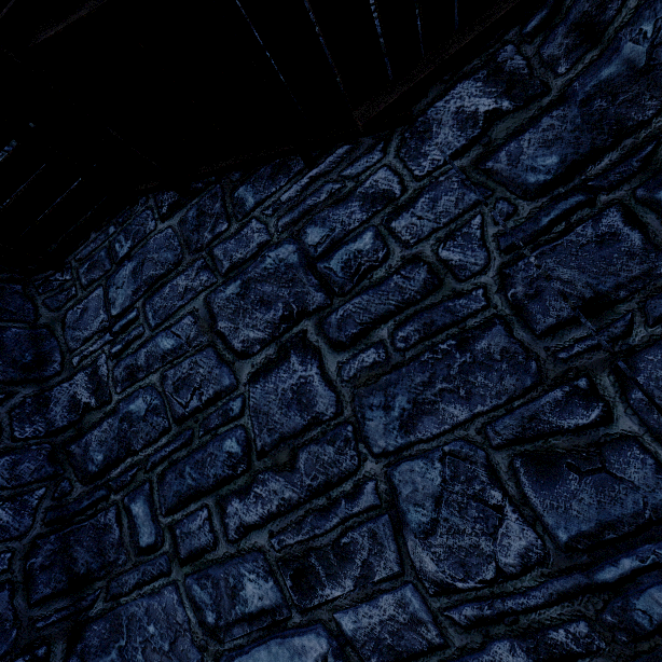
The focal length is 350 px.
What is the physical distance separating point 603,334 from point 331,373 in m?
1.76

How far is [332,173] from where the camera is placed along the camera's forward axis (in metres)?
3.06

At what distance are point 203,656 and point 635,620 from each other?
2.85m

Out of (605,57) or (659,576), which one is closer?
(659,576)

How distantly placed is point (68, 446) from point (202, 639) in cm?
230

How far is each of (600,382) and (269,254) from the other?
2608mm

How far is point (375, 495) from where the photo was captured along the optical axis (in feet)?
7.79

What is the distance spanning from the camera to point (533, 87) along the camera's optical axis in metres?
2.54

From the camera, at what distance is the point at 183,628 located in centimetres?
272

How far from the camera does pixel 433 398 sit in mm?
2362

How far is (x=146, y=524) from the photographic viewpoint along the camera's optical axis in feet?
10.0

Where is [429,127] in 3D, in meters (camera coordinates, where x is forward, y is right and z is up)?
(2.79, 0.79, 1.63)

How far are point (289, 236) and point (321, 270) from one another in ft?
1.60

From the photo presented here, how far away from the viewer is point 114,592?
120 inches

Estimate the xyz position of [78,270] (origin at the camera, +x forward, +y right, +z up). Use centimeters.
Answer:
(420, -310, 75)

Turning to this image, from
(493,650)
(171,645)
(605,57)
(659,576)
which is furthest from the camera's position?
(171,645)

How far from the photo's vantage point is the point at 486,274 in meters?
2.40

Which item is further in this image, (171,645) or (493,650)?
(171,645)

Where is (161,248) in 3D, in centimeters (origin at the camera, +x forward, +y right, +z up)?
(371, -183, 89)

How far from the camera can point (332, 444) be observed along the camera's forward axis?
2562mm

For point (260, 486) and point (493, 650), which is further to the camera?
point (260, 486)

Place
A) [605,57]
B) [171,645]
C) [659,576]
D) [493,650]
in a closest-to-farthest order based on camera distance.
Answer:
[659,576], [493,650], [605,57], [171,645]

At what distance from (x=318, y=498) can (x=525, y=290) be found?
2041 mm
